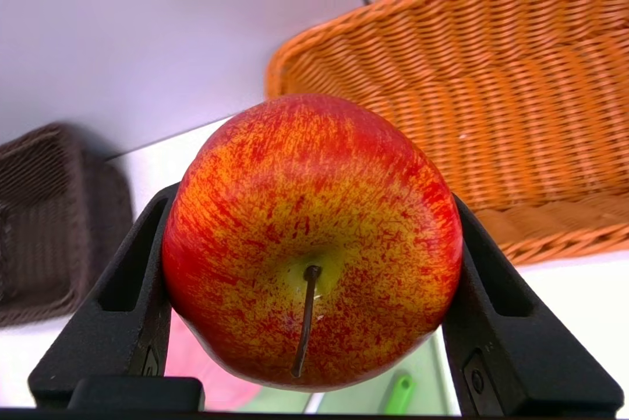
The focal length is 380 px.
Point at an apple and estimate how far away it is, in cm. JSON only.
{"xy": [313, 238], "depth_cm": 7.7}
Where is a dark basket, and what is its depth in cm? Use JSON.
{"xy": [26, 212], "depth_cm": 55.3}
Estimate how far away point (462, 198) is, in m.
0.30
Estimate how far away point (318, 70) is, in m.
0.32
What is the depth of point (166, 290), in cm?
9.2
